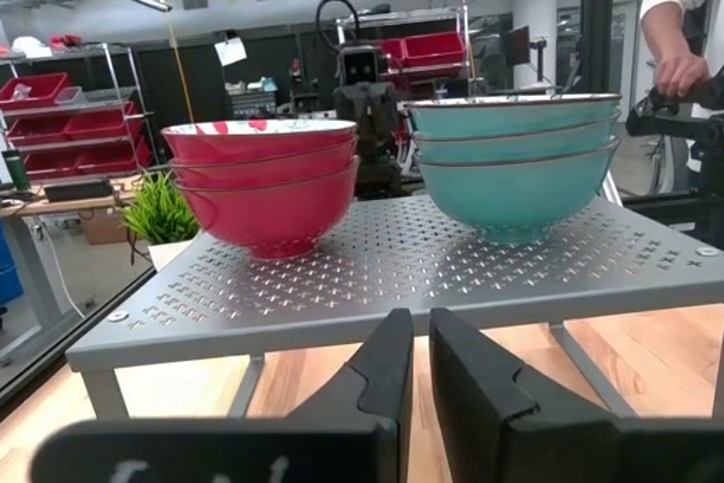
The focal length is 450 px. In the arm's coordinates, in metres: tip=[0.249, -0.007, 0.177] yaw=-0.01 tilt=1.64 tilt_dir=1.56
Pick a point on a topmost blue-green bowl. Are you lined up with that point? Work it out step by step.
Topmost blue-green bowl: pixel (472, 117)
Going straight down, the gripper lands at: (433, 467)
Error right in the picture ≈ 0.038 m
Error up in the picture ≈ 0.132 m
Picture right, in the arm's axes = (cos(yaw), sin(yaw)) = (cos(-0.01), sin(-0.01)) = (1.000, -0.010)
Picture up, in the arm's axes = (-sin(yaw), cos(yaw)) = (0.010, 1.000)
Move = error right × picture right + error up × picture up = 0.038 × (1.000, -0.010) + 0.132 × (0.010, 1.000) = (0.039, 0.132) m
Goal = tip + move = (0.249, -0.007) + (0.039, 0.132) = (0.288, 0.125) m
Distance to move = √(0.039² + 0.132²) = 0.138 m
Lined up (within 0.02 m)? 0.138 ≥ 0.02, so no
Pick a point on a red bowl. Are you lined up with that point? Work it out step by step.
Red bowl: pixel (272, 219)
Going straight down, the gripper lands at: (433, 467)
Error right in the picture ≈ -0.073 m
Error up in the picture ≈ 0.148 m
Picture right, in the arm's axes = (cos(yaw), sin(yaw)) = (cos(-0.01), sin(-0.01)) = (1.000, -0.010)
Picture up, in the arm's axes = (-sin(yaw), cos(yaw)) = (0.010, 1.000)
Move = error right × picture right + error up × picture up = -0.073 × (1.000, -0.010) + 0.148 × (0.010, 1.000) = (-0.072, 0.149) m
Goal = tip + move = (0.249, -0.007) + (-0.072, 0.149) = (0.177, 0.142) m
Distance to move = √((-0.072)² + 0.149²) = 0.165 m
Lined up (within 0.02 m)? 0.165 ≥ 0.02, so no
